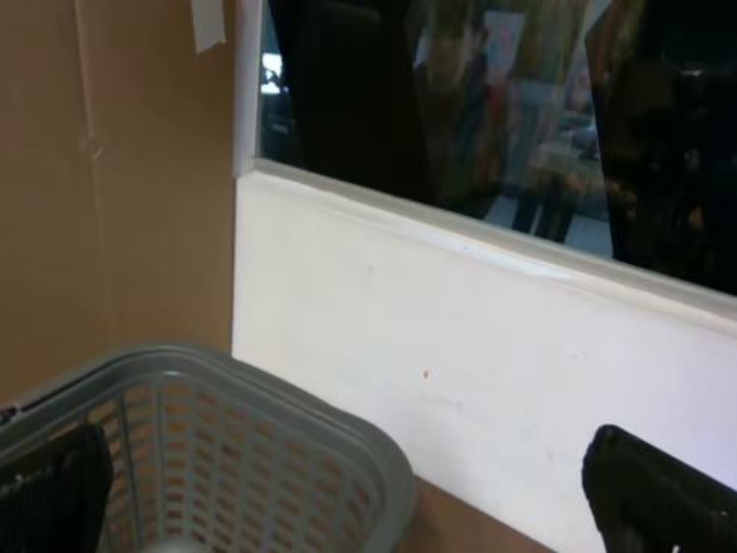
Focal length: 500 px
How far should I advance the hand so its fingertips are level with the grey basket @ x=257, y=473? 267 millimeters
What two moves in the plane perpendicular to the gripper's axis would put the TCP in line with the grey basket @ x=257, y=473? 82 millimeters to the left and 298 millimeters down
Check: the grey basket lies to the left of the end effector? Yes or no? Yes
